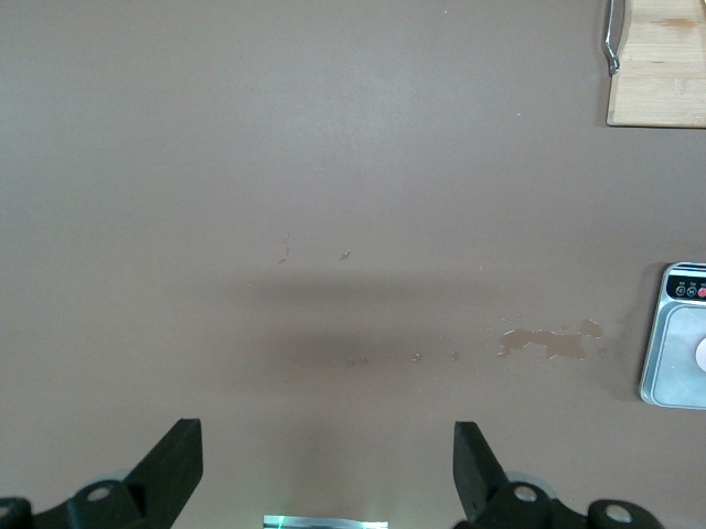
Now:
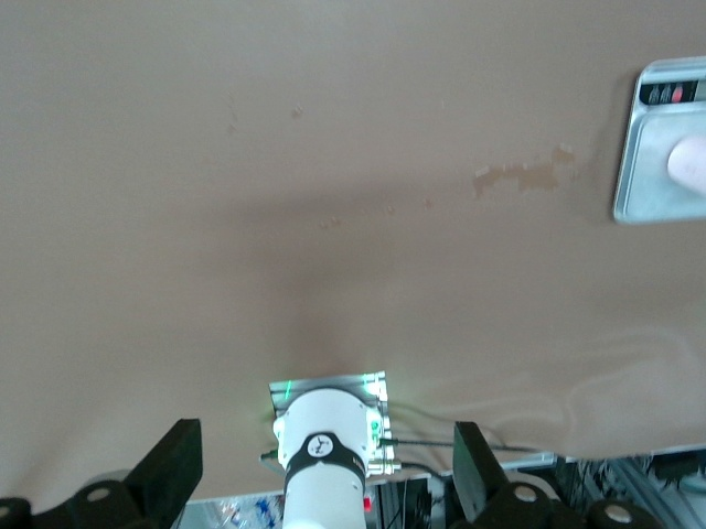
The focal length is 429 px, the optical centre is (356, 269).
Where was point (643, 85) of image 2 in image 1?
[671, 276]
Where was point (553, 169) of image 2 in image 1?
[581, 339]
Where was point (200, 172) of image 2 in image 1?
[243, 293]
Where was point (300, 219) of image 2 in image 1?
[329, 351]
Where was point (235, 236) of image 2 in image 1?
[262, 357]
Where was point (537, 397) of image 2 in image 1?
out of view
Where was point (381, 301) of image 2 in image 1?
[395, 445]
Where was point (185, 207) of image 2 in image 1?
[221, 323]
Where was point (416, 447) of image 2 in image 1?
out of view
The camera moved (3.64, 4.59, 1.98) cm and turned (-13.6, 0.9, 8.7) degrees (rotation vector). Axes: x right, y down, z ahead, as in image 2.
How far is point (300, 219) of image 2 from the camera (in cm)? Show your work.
Same point in image 1: (329, 351)
Lens distortion: small
With the camera's turn undone = (329, 351) rotated by (13.6, -0.9, -8.7) degrees = (328, 252)
Disparity in y = 252 - 219 = 33 px
Pixels from centre = 252 - 269 = -17 px
Depth = (focal length · move down - pixels from centre · move ahead) / disparity = (429 · 4.59 - (-17) · 1.98) / 33 = (1969.11 - (-33.66)) / 33 = 2002.77 / 33 = 60.7 cm
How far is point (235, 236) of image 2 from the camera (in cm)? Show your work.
Same point in image 1: (262, 357)
Lens distortion: small
With the camera's turn undone = (262, 357) rotated by (13.6, -0.9, -8.7) degrees = (264, 268)
Disparity in y = 268 - 236 = 32 px
Pixels from centre = 268 - 269 = -1 px
Depth = (focal length · move down - pixels from centre · move ahead) / disparity = (429 · 4.59 - (-1) · 1.98) / 32 = (1969.11 - (-1.98)) / 32 = 1971.09 / 32 = 61.6 cm
